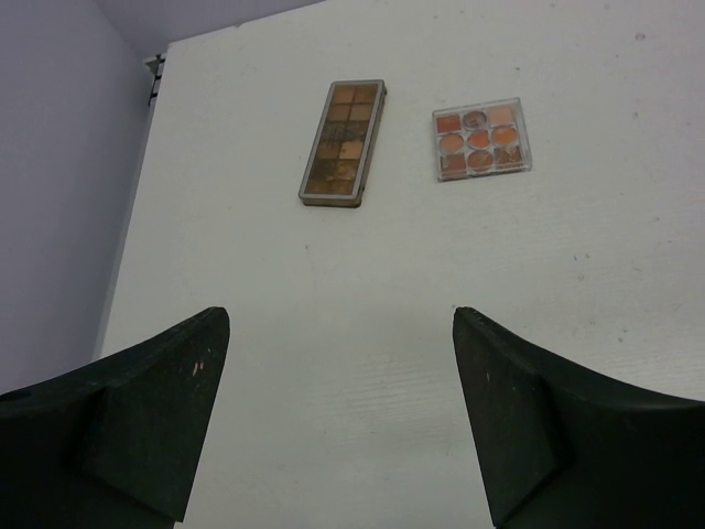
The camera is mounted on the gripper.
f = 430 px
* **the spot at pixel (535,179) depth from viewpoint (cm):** 32
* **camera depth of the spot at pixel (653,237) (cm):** 28
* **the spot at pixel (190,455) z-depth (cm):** 12
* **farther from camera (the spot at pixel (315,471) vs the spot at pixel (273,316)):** spot at pixel (273,316)
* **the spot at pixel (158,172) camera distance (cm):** 42
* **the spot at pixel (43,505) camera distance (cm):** 7
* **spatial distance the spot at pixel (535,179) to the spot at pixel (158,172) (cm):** 34
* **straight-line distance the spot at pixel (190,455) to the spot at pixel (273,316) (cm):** 21
